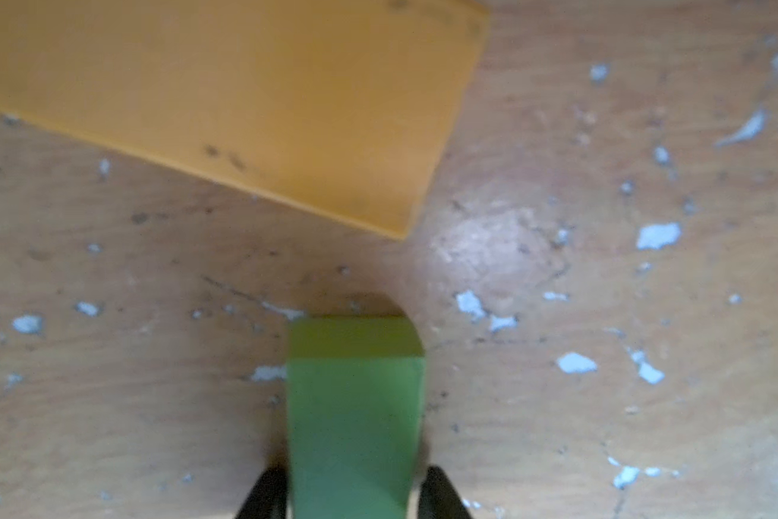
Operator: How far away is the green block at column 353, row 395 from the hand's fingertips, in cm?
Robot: 3.7
